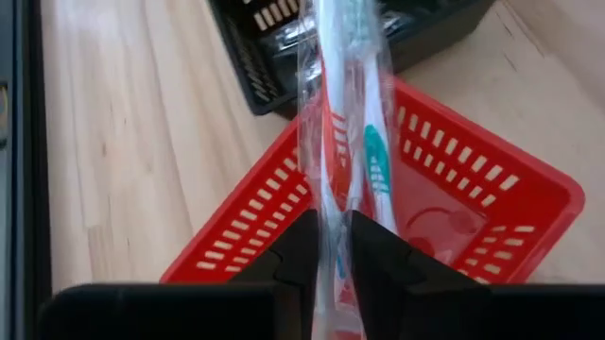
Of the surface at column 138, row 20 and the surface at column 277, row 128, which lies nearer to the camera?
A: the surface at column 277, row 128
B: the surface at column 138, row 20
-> A
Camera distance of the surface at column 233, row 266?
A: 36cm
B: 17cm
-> B
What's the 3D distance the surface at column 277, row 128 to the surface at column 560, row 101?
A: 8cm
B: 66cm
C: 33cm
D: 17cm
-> D
